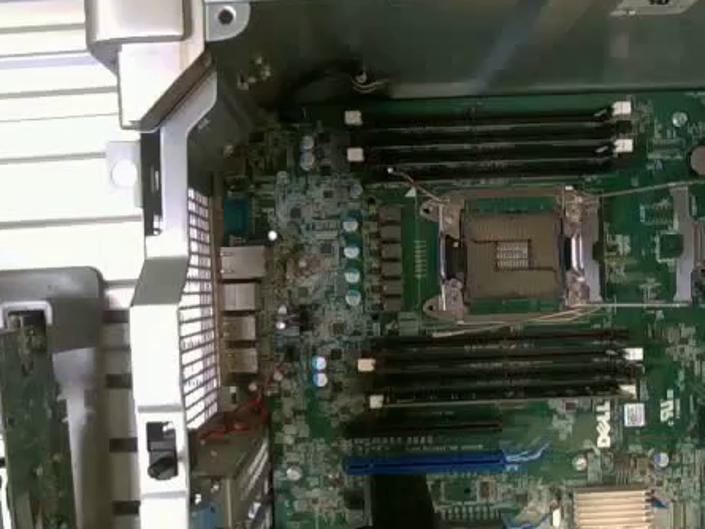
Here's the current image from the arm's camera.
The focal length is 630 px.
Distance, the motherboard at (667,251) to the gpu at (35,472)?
Approximately 36.4 centimetres

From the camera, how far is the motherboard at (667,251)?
Approximately 35.6 centimetres

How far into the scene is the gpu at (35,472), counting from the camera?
Approximately 31.1 centimetres

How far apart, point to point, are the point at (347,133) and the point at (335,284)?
Approximately 8.5 centimetres

